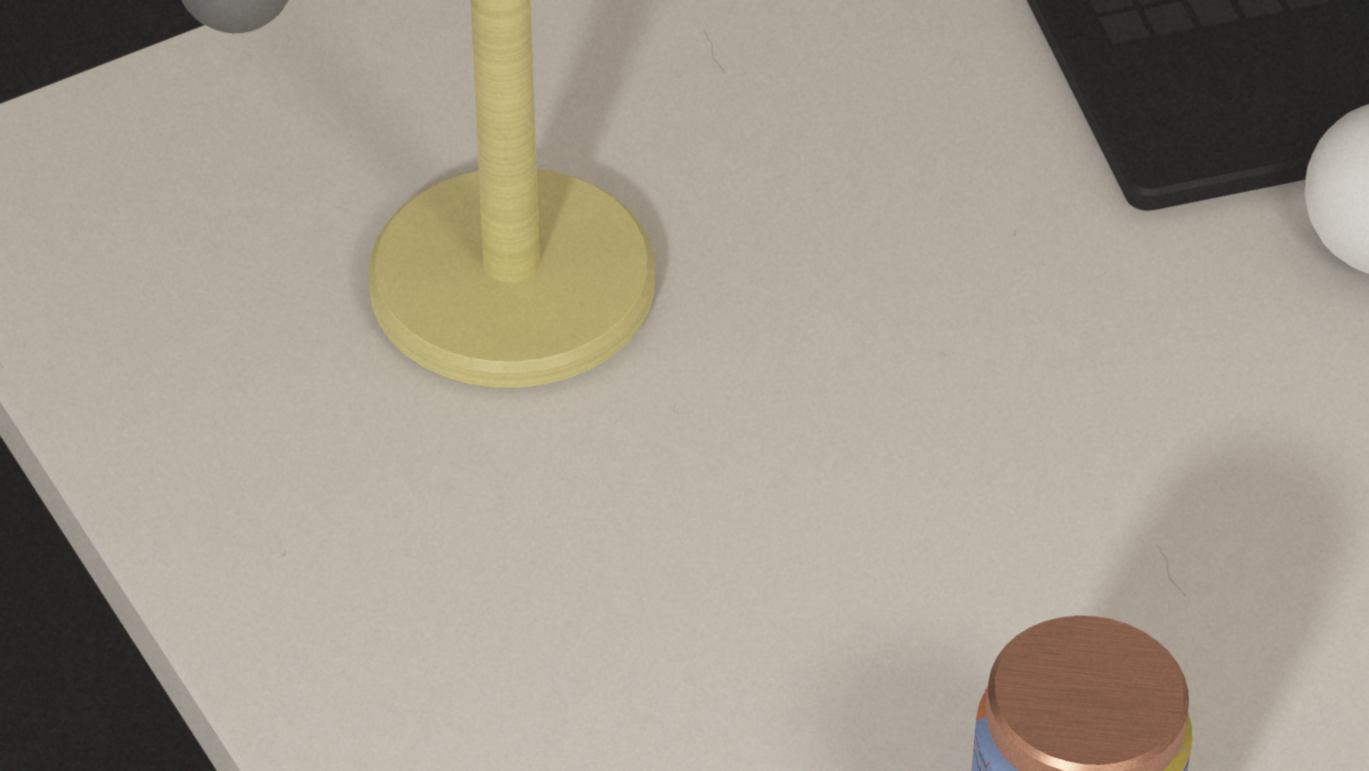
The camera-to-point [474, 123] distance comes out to 5.2 feet.
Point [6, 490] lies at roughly 7.9 feet from the camera.
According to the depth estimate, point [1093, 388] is 4.9 feet from the camera.
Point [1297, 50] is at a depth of 5.3 feet.
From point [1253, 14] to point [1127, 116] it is 0.3 feet.
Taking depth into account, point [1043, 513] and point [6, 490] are 3.6 feet apart.
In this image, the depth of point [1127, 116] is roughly 5.2 feet.
